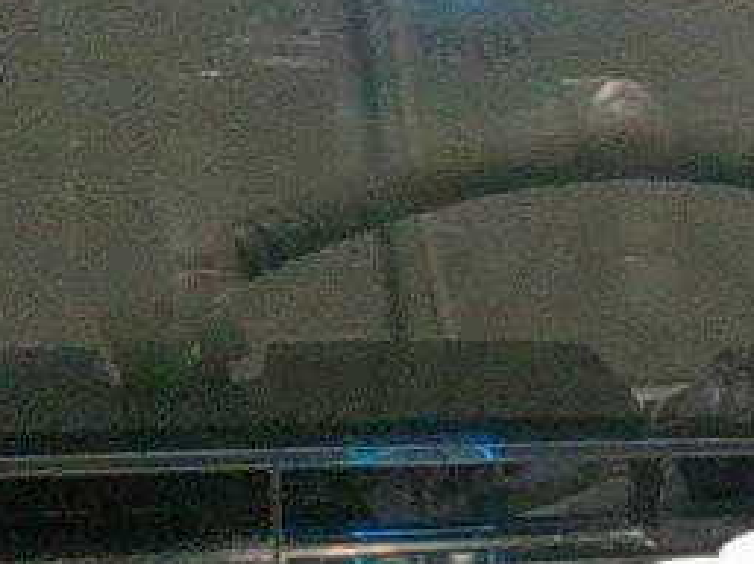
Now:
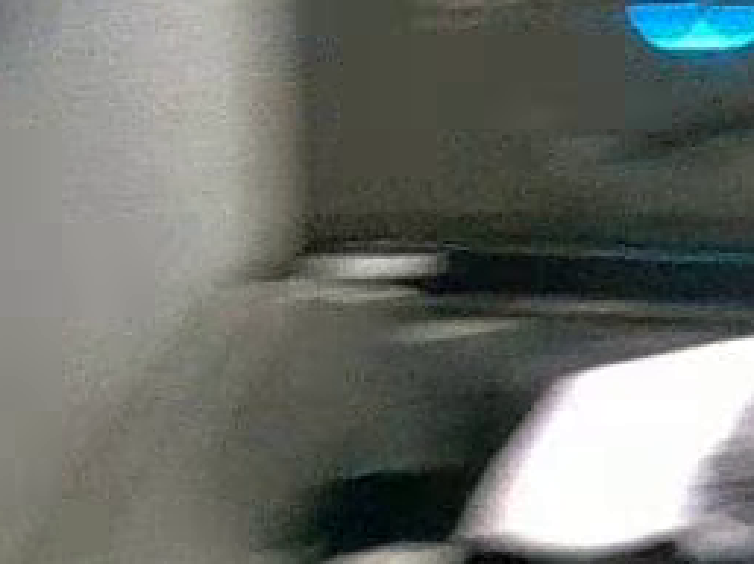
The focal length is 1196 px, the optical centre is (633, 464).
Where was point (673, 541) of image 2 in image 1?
out of view
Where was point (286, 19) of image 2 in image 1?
out of view
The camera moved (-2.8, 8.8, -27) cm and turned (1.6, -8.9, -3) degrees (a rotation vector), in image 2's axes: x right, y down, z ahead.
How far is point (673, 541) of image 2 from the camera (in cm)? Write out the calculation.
Same point in image 1: out of view, so can't triangulate
Estimated depth ≈ 45.4 cm
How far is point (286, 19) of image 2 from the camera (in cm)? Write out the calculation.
Same point in image 1: out of view, so can't triangulate
Estimated depth ≈ 54.2 cm
